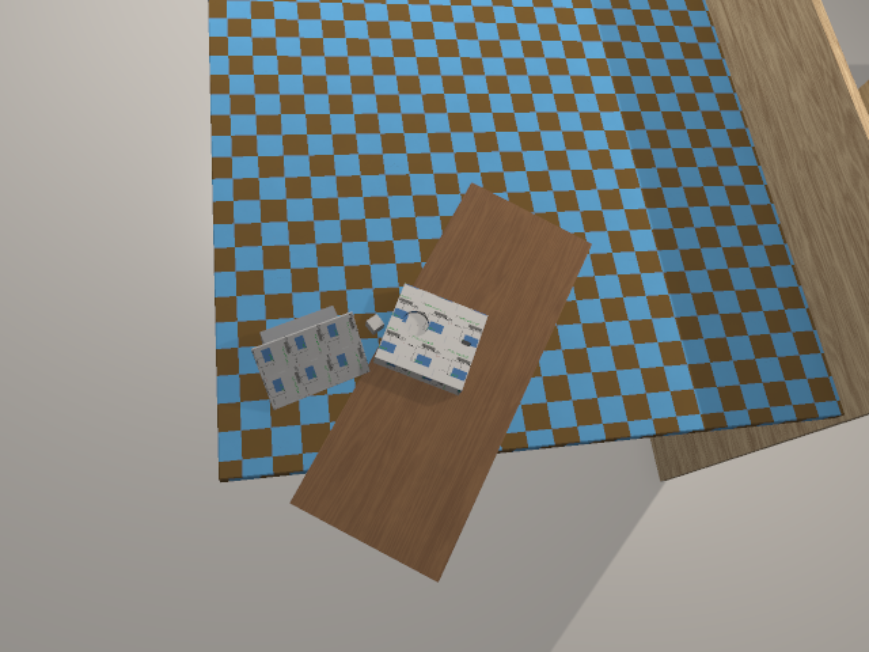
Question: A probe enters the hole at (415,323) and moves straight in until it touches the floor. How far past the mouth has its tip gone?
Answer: 0.009 metres

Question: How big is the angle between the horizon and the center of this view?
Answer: 67 degrees

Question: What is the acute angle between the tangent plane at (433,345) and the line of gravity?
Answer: 90 degrees

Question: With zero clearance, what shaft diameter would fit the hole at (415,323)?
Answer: 0.047 metres

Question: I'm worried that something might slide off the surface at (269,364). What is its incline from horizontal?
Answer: 40 degrees

